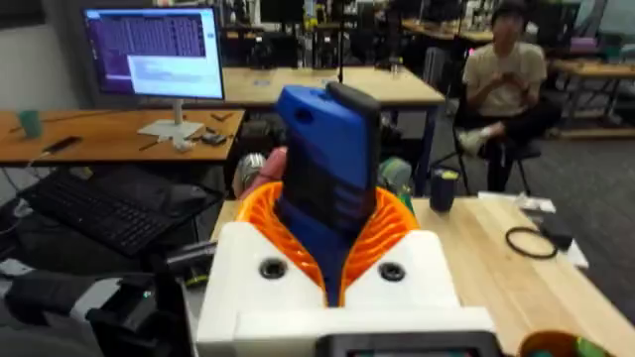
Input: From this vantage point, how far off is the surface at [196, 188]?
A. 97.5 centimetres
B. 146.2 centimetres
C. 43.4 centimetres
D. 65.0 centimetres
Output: A
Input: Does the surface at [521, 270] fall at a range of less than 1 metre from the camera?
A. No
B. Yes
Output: B
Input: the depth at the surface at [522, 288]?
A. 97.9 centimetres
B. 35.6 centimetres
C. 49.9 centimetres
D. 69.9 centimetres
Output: D
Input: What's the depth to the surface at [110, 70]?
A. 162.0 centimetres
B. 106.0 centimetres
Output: A
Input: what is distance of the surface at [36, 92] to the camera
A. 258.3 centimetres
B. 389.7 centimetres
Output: A
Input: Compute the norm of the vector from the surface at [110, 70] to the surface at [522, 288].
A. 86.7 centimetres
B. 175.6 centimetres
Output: B
